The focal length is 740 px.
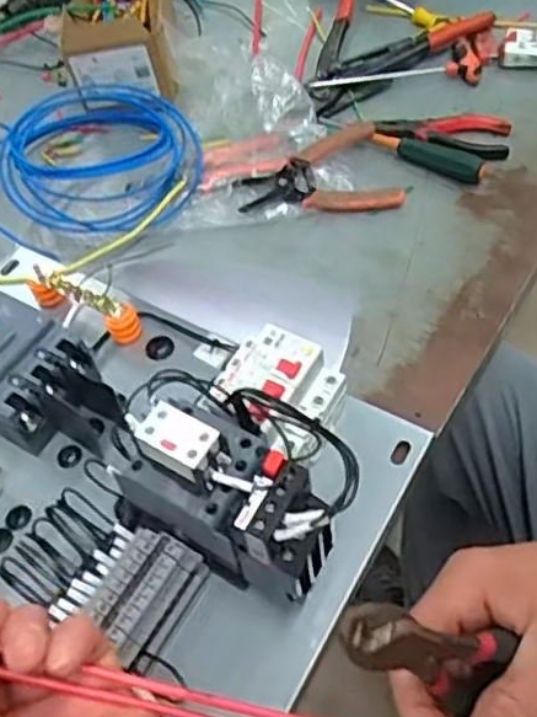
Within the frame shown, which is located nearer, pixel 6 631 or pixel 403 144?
pixel 6 631

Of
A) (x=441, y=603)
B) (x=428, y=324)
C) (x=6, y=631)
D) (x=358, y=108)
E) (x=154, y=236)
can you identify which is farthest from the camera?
(x=358, y=108)

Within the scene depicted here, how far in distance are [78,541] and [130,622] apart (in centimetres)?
7.1

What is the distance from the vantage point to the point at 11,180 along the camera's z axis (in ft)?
2.25

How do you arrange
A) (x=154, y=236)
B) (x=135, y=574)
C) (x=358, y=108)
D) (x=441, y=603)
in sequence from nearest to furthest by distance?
(x=441, y=603) → (x=135, y=574) → (x=154, y=236) → (x=358, y=108)

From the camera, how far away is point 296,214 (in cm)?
66.3

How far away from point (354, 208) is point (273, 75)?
0.16m

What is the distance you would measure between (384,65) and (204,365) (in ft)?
1.40

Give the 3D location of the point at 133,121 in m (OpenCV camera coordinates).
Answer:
(-0.142, -0.248, 0.760)

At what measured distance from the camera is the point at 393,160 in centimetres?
68.9

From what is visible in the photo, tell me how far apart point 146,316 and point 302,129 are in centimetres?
25.0

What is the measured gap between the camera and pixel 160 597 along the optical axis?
1.439ft

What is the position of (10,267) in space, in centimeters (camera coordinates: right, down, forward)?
(-22.8, -8.1, 65.7)

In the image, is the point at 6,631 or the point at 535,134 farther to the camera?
the point at 535,134

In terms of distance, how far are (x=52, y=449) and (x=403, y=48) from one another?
1.823 ft

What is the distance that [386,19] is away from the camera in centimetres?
83.9

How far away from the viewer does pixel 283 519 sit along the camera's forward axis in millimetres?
393

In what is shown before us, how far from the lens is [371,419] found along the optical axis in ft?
1.76

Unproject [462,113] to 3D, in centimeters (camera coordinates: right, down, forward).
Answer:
(19.5, -24.5, 71.4)

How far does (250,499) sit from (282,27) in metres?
0.66

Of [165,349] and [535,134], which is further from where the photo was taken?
[535,134]

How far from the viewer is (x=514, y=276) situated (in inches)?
23.97

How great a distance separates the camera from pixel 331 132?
711mm
